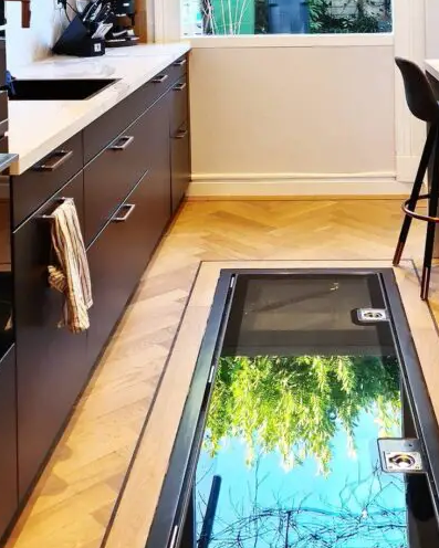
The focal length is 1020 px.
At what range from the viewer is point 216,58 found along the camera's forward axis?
579 centimetres

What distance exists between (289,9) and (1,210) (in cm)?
403

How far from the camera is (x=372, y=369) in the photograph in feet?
10.7

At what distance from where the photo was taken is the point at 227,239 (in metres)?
4.99

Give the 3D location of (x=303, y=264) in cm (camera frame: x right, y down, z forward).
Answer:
(37, -4, 450)

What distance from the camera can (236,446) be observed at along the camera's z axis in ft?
8.99

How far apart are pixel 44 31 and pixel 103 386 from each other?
2.22 meters

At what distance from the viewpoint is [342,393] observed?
10.1ft

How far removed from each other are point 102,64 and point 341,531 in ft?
8.62

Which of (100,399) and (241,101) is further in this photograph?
(241,101)

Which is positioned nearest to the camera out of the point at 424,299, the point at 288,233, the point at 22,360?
the point at 22,360

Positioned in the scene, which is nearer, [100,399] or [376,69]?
[100,399]

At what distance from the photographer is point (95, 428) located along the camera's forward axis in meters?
2.88

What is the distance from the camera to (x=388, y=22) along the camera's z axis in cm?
574

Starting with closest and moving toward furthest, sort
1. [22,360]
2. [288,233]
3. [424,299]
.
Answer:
[22,360], [424,299], [288,233]

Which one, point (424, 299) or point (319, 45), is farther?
point (319, 45)

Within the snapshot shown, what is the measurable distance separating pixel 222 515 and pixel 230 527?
0.06m

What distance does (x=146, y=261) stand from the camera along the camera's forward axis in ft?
14.1

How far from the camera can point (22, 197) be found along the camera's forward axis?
227 cm

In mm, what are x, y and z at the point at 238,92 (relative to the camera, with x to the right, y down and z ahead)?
(108, -1044, 5823)

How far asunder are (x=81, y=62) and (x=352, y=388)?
212 centimetres

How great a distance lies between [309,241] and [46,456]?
99.9 inches

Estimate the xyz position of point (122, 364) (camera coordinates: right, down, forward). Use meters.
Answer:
(-0.32, 0.30, 3.36)
